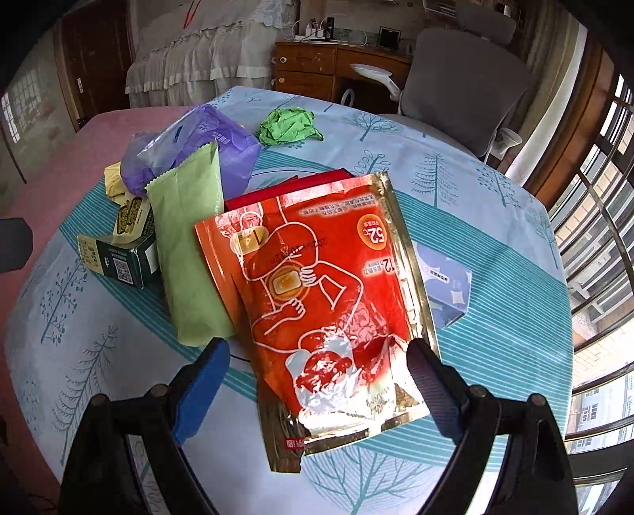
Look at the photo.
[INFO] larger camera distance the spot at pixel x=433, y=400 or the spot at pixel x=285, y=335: spot at pixel x=285, y=335
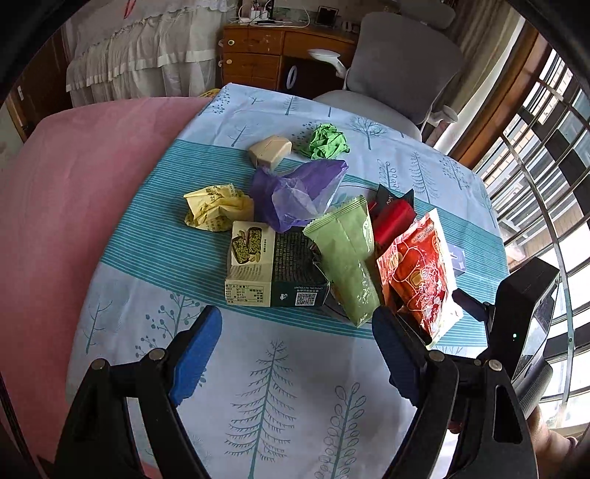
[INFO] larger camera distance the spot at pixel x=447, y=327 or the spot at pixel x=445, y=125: spot at pixel x=445, y=125
